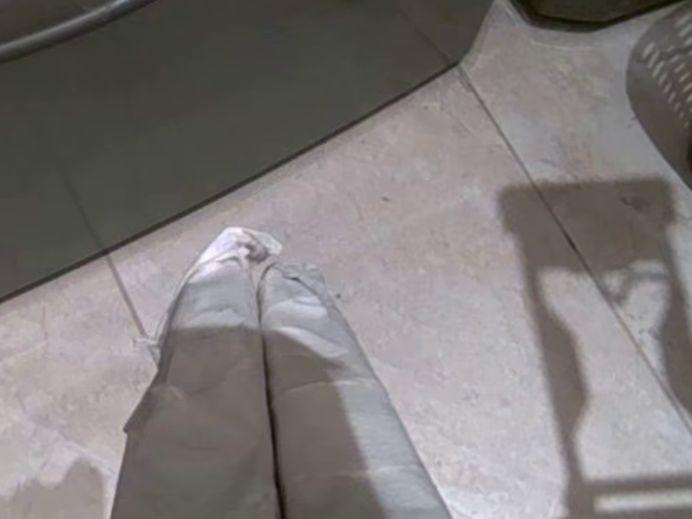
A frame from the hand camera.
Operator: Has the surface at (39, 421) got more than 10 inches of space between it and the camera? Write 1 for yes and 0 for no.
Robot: 1
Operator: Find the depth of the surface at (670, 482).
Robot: 27.4 inches
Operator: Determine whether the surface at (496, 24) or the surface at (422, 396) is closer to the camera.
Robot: The surface at (422, 396)
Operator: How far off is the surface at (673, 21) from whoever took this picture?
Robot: 33.4 inches
